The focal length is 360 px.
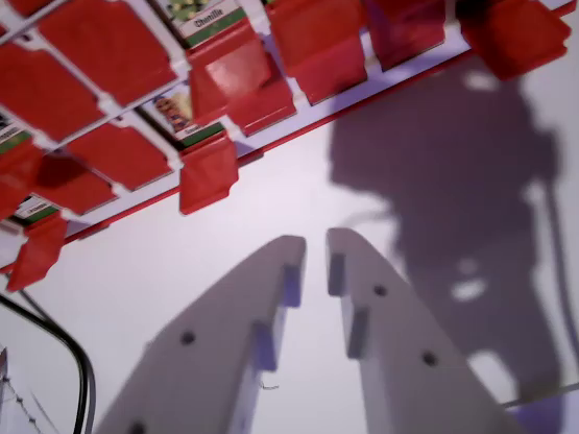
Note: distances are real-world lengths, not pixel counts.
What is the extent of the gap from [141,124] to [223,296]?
0.10 metres

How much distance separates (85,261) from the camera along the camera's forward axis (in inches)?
8.10

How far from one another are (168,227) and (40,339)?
117 mm

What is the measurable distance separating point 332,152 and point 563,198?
10.7 centimetres

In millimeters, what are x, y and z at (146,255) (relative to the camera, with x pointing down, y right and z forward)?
(21, -79, 200)

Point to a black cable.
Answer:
[68, 337]

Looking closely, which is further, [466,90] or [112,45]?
[466,90]

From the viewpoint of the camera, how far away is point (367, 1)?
118 millimetres

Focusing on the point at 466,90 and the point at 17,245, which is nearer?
the point at 466,90

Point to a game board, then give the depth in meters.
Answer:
[295, 121], 0.157 meters

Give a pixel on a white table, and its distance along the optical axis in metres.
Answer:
[263, 205], 0.184 metres

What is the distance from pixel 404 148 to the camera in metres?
0.17

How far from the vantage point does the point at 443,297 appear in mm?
186

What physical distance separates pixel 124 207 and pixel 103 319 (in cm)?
7.9

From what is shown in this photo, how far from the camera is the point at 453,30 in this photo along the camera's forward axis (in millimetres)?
138

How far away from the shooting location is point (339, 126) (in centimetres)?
16.9

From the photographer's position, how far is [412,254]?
182mm

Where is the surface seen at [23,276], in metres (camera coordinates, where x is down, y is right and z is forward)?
(0.028, -0.122, 0.166)

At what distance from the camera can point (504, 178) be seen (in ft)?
0.55

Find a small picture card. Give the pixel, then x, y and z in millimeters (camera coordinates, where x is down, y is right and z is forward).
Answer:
[177,113], at (-44, -47, 150)

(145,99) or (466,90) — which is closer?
(145,99)
